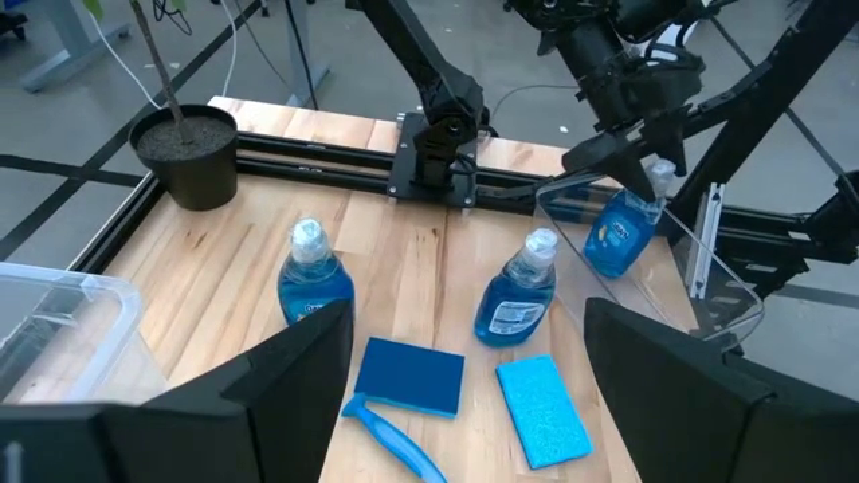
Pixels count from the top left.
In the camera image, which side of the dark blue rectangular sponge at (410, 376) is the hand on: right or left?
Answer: Right
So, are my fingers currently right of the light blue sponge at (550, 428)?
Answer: No
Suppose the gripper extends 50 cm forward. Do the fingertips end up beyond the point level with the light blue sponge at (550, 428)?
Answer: Yes
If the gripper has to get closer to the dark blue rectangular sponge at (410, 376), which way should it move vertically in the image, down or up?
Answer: Down
